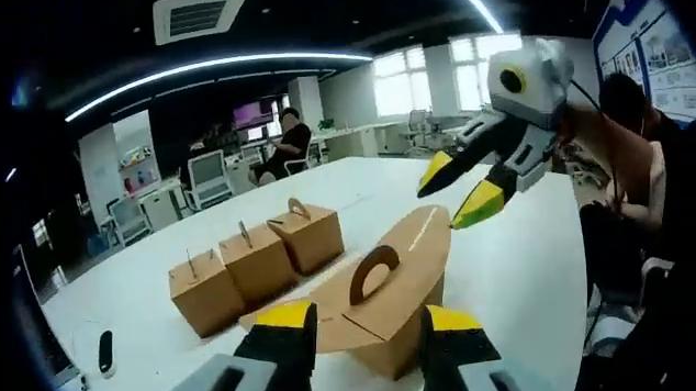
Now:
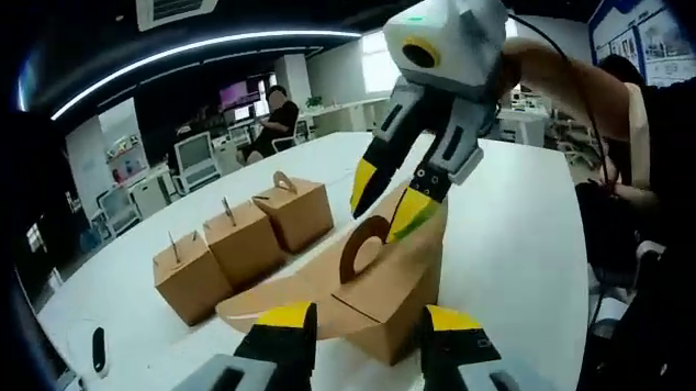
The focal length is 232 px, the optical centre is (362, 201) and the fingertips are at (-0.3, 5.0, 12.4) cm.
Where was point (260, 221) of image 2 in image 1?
[275, 244]
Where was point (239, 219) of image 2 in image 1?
[255, 241]
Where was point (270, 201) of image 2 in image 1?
[284, 225]
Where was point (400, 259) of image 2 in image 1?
[405, 283]
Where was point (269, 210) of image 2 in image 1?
[283, 234]
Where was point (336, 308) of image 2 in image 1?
[345, 326]
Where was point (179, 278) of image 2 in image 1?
[195, 292]
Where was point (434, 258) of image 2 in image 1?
[436, 282]
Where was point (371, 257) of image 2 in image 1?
[379, 281]
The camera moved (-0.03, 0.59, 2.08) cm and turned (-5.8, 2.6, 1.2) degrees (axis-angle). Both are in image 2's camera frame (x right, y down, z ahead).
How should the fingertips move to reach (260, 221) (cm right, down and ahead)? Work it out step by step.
Same point in image 1: (275, 244)
Lens distortion: small
Corrected for the turn = (275, 244) rotated by (5.8, -2.6, -1.2) degrees = (265, 223)
Parallax in x = 265 - 260 = 5 px, too small to triangulate
Depth ≈ 29.8 cm
Right of the camera ≈ -14.1 cm
Down from the camera ≈ 2.8 cm
From the fingertips = (right, down, depth) - fingertips = (-14.1, 2.8, 29.8) - (-0.3, 5.0, 12.4) = (-13.8, -2.2, 17.4) cm
If I closed now, would that point be between the fingertips? no
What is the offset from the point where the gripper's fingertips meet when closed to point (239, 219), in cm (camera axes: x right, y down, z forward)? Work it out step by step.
Same point in image 1: (255, 241)
Lens distortion: small
Corrected for the turn = (255, 241) rotated by (5.8, -2.6, -1.2) degrees = (244, 220)
Parallax in x = 244 - 239 = 5 px, too small to triangulate
Depth ≈ 30.2 cm
Right of the camera ≈ -17.8 cm
Down from the camera ≈ 2.6 cm
From the fingertips = (right, down, depth) - fingertips = (-17.8, 2.6, 30.2) - (-0.3, 5.0, 12.4) = (-17.5, -2.4, 17.8) cm
If I closed now, would that point be between the fingertips? no
